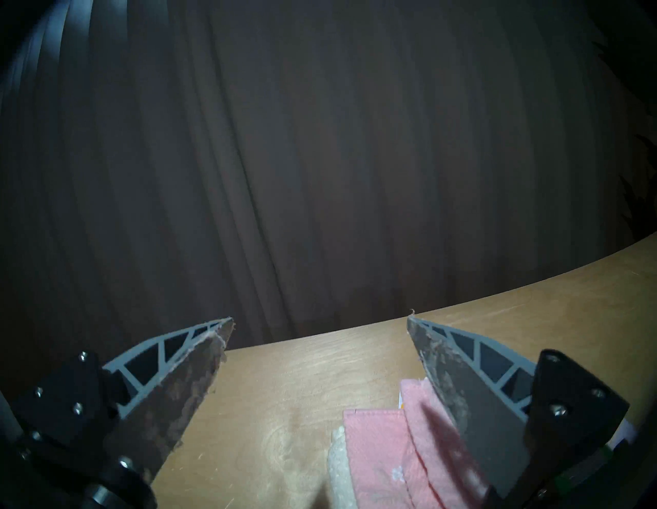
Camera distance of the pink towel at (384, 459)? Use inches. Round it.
5 in.
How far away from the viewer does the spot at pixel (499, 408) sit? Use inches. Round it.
2 in.
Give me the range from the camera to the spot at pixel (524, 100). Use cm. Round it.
74 cm.
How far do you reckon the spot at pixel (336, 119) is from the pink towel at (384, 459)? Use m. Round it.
0.87 m.
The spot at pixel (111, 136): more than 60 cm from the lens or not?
Yes.
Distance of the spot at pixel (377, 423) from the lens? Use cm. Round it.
16 cm.
